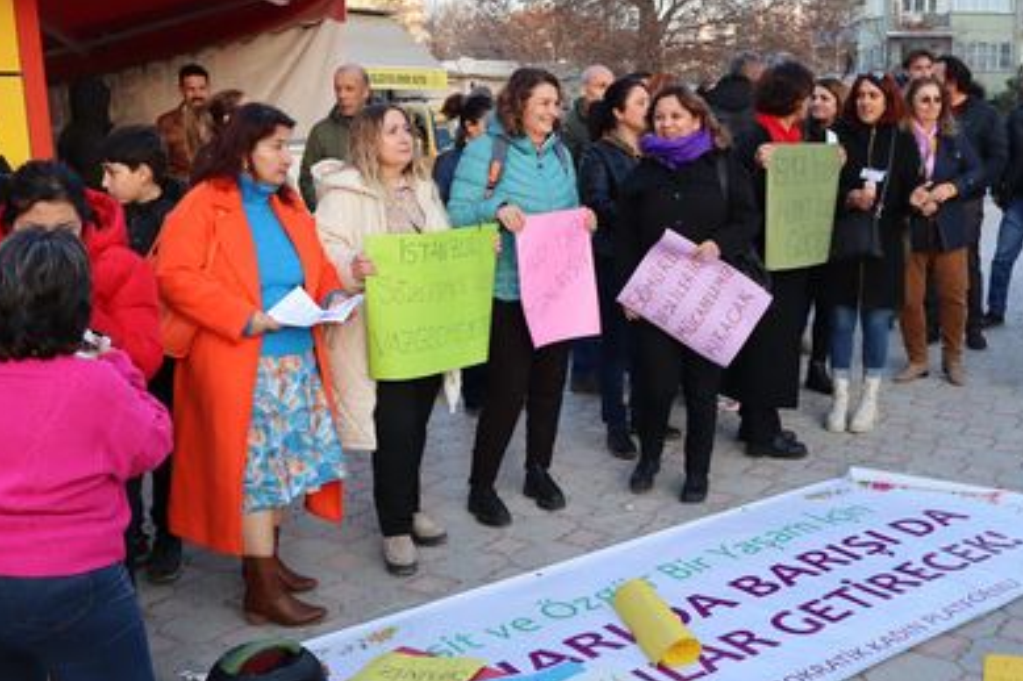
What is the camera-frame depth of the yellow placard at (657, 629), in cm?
399.9
